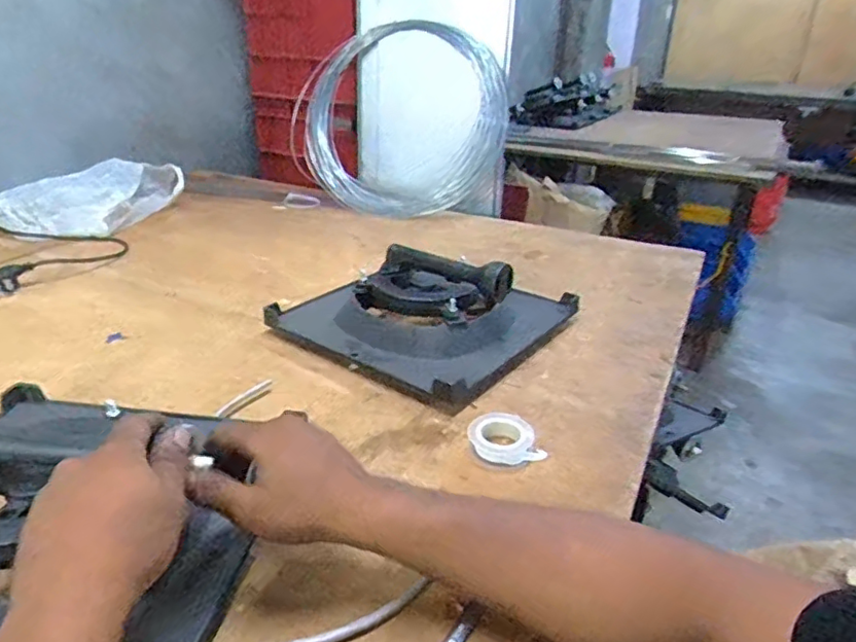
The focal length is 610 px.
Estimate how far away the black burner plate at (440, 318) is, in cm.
78.2
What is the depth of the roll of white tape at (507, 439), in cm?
57.9
